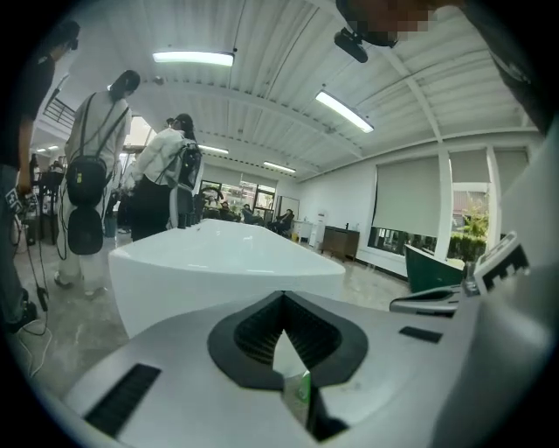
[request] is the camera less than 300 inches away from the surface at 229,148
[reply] yes
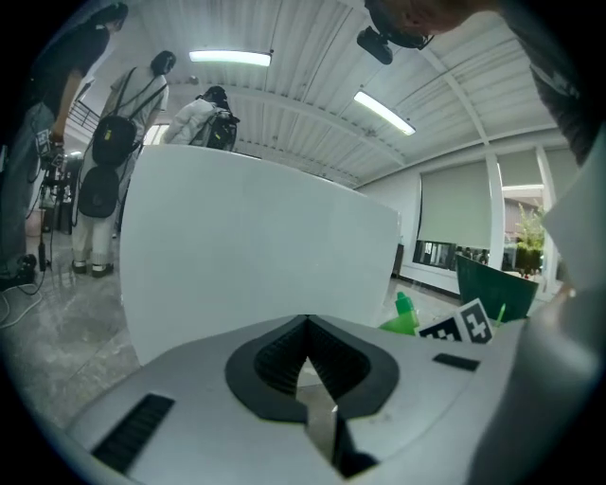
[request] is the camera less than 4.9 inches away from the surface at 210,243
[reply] no
